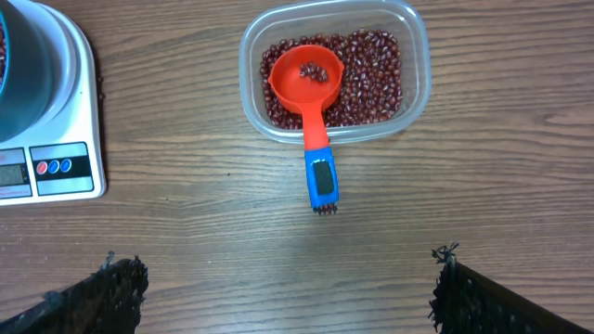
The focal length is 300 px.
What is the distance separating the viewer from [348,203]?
0.32m

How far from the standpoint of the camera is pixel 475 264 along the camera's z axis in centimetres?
30.9

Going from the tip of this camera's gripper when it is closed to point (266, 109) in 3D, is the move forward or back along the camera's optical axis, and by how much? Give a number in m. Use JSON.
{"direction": "forward", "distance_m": 0.201}

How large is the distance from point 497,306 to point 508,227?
29.5 centimetres

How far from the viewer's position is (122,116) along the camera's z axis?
343 mm

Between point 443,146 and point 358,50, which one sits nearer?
point 358,50

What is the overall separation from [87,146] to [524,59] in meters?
0.47

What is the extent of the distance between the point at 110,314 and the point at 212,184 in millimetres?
259

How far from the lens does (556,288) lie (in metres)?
0.30

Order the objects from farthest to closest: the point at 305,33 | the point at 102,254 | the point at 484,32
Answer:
the point at 102,254 > the point at 484,32 > the point at 305,33

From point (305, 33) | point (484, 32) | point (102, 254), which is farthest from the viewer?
point (102, 254)

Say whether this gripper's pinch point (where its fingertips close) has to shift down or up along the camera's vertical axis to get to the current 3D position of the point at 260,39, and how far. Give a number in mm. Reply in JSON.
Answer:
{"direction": "up", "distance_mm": 148}

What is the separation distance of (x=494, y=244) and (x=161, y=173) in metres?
0.36

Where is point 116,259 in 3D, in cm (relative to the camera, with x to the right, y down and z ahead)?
(-20.3, 10.7, 34.1)

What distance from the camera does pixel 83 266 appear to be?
34.5cm

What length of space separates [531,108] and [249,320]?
1.220ft

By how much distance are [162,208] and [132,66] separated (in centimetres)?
16.6

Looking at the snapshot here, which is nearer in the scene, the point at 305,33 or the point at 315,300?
the point at 305,33

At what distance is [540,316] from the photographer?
6.1cm

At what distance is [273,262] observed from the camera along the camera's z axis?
327 mm

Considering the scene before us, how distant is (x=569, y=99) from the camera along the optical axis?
30.4 cm

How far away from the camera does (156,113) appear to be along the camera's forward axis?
340 millimetres

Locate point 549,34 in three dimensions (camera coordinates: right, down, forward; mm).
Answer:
(262, -134, 307)

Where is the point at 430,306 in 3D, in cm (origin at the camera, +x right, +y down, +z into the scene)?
(14.2, 14.7, 31.2)

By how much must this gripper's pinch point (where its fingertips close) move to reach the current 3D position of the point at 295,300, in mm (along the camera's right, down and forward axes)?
(1, 110, 229)

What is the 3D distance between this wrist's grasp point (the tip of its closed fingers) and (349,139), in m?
0.18
